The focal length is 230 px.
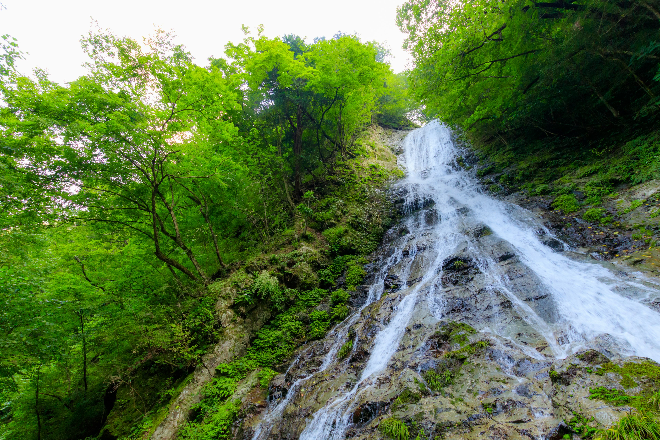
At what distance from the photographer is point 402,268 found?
337 inches

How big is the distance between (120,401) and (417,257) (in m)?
9.57

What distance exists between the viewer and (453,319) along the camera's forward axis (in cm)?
533

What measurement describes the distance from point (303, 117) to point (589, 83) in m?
12.0

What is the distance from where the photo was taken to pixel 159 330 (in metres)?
5.92

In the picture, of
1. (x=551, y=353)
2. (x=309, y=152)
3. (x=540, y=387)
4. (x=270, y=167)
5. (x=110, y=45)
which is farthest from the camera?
(x=309, y=152)

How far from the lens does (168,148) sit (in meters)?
6.35

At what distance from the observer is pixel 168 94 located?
6.53 metres

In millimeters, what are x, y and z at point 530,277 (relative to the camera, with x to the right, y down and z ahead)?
(4966, 1414, 5773)

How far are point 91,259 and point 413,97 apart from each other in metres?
14.2

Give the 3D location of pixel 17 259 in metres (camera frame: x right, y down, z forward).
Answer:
(-7.27, 0.91, 5.43)

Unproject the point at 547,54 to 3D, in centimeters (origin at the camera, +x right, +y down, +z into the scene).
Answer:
(656, -501, 704)

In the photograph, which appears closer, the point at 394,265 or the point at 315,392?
the point at 315,392

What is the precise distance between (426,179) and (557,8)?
31.9 feet

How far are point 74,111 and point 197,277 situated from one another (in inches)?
207

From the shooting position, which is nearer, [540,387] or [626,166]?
[540,387]

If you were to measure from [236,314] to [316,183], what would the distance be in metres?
9.37

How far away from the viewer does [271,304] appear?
7.80 meters

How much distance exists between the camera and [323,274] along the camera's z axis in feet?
30.5

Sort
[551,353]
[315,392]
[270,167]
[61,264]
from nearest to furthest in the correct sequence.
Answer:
[551,353] < [315,392] < [61,264] < [270,167]

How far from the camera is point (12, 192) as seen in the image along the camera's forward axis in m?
4.84

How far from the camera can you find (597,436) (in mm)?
2240
